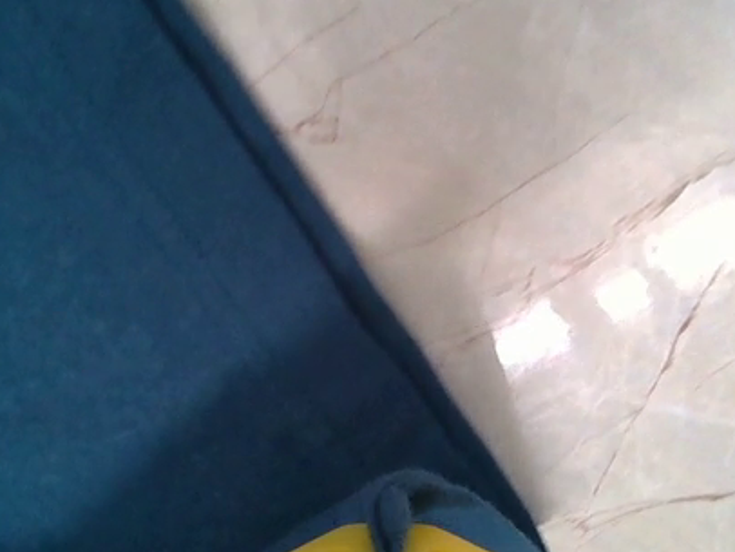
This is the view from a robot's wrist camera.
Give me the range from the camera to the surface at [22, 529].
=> 173 millimetres
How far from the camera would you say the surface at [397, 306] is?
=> 136 millimetres
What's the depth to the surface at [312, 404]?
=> 151 millimetres
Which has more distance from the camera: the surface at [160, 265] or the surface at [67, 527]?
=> the surface at [67, 527]
